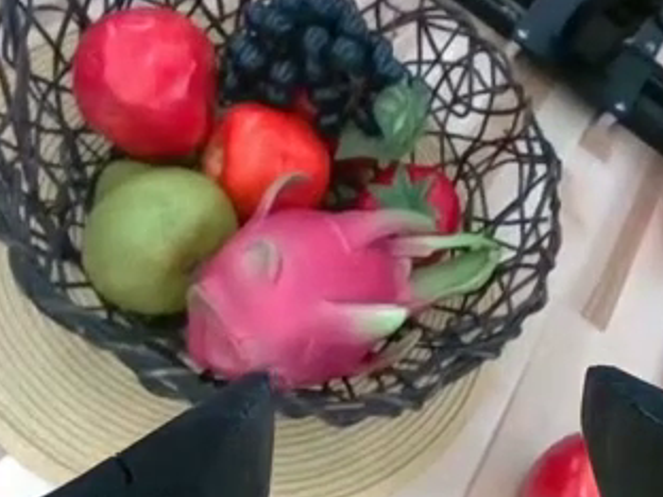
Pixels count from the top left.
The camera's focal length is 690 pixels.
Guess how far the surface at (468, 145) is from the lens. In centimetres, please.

Approx. 47.7 cm

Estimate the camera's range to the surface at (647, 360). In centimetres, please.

Approx. 50.2 cm

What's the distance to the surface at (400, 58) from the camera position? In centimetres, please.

Approx. 48.3 cm

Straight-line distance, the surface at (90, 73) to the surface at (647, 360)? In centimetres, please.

Approx. 42.4 cm

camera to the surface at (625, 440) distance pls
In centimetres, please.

Approx. 8.7 cm

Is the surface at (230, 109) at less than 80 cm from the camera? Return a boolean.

True

